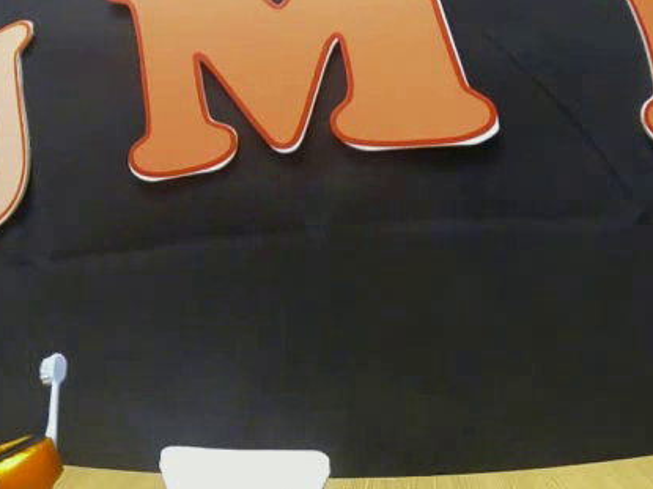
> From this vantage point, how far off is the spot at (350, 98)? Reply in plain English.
Roughly 0.434 meters from the viewpoint.
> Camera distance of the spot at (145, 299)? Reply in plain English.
0.497 meters or so.
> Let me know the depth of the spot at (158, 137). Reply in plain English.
Around 0.472 meters.
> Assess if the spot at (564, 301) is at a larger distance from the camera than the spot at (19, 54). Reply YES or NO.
NO
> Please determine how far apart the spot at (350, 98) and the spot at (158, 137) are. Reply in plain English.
My estimate is 0.189 meters.
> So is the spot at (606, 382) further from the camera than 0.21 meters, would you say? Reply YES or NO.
YES
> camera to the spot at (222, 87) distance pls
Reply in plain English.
0.455 meters from the camera.
